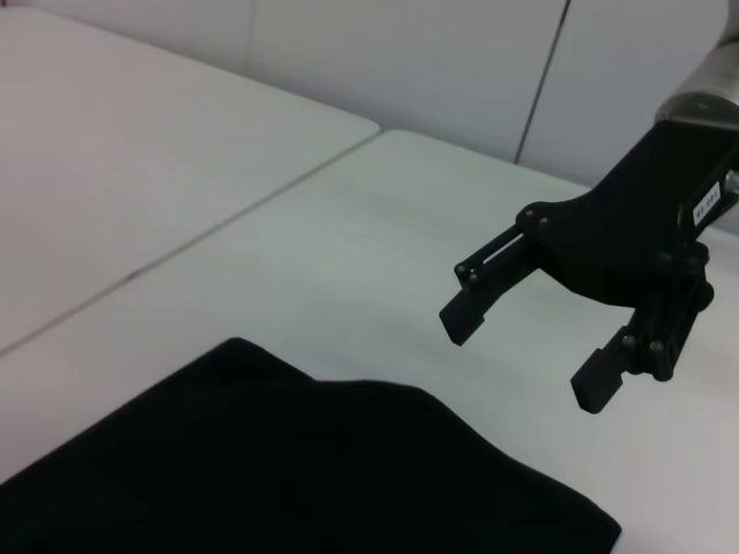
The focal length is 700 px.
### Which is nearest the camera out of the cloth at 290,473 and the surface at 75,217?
cloth at 290,473

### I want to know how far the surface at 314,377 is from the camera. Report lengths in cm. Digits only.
43.9

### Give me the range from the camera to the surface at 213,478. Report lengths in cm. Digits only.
35.0

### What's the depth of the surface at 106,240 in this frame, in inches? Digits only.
20.9

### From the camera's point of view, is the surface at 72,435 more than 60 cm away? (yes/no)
no

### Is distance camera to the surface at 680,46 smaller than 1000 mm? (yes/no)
yes

